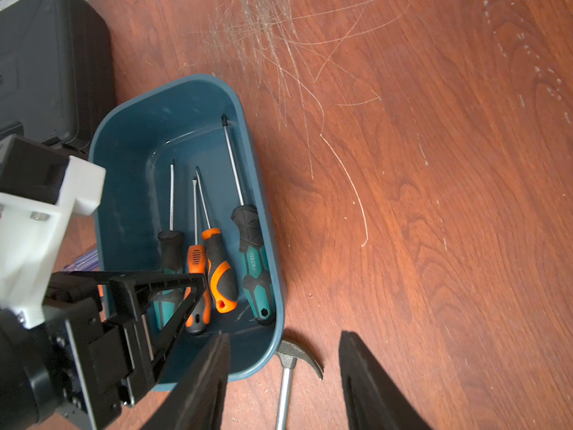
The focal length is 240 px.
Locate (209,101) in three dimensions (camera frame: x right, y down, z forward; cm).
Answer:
(-7.8, -10.6, 24.3)

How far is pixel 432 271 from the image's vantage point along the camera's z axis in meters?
0.22

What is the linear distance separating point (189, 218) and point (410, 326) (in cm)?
24.7

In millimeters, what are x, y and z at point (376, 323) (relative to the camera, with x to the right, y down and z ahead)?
(85, 95, 226)

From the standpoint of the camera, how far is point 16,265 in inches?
4.93

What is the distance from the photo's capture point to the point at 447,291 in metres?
0.21

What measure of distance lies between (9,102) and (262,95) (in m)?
0.29

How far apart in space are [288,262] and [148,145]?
0.674 ft

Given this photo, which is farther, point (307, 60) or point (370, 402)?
point (307, 60)

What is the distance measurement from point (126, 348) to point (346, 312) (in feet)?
0.58

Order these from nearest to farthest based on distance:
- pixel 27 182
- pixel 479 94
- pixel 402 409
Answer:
pixel 402 409 → pixel 27 182 → pixel 479 94

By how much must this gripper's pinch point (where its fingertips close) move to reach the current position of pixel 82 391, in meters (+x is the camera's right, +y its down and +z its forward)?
(-0.111, 0.039, 0.036)

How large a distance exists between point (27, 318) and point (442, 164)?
1.012 ft

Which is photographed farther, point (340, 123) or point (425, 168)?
point (340, 123)

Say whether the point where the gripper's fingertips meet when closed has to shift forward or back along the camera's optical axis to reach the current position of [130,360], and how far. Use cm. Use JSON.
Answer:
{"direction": "forward", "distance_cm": 6.0}

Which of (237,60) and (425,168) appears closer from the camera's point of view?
(425,168)

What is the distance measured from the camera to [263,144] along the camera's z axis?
26.2 cm

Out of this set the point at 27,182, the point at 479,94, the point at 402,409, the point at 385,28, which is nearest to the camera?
the point at 402,409

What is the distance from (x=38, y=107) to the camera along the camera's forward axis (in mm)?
268

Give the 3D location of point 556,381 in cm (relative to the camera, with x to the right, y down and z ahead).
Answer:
(21.8, 12.5, 19.3)

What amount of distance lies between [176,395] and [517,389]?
27.3 cm

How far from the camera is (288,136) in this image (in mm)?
256

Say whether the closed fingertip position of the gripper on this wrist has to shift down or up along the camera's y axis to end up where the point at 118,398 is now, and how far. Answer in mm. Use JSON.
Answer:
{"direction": "down", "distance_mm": 51}

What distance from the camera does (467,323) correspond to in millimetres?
209

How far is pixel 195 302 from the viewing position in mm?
215

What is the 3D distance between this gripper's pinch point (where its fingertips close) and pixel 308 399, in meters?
0.18

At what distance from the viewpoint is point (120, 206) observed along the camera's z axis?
10.06 inches
